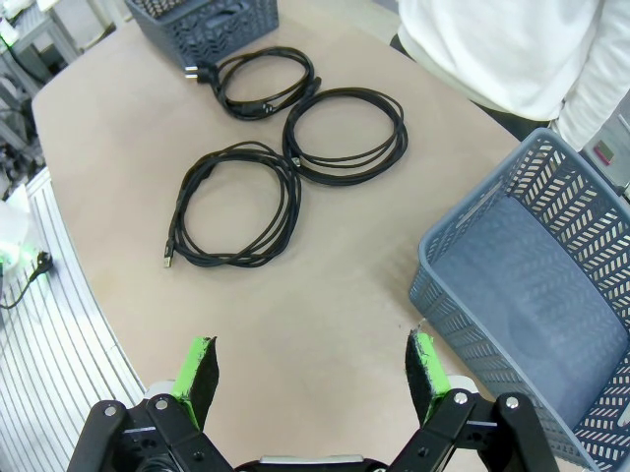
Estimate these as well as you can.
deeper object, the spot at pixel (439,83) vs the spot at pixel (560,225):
The spot at pixel (439,83)
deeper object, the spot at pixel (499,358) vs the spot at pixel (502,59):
The spot at pixel (502,59)
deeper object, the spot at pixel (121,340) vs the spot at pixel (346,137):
The spot at pixel (346,137)
